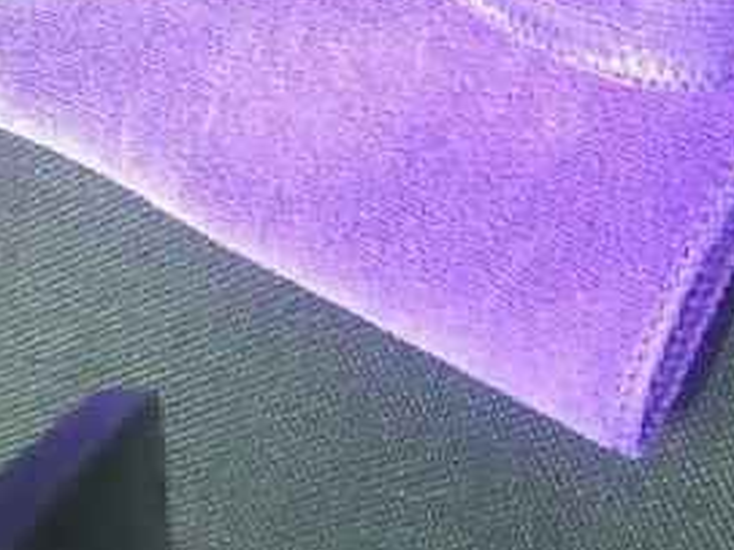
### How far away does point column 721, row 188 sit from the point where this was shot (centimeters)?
I'd say 21.5 cm.

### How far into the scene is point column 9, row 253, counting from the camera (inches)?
11.8 in or so.

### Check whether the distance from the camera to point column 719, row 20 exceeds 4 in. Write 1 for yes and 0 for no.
1

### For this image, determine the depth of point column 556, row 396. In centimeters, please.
Depth: 23.5 cm.

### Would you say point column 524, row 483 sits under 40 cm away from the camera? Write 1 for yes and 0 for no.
1

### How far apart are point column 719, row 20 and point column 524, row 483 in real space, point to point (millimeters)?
~102 mm

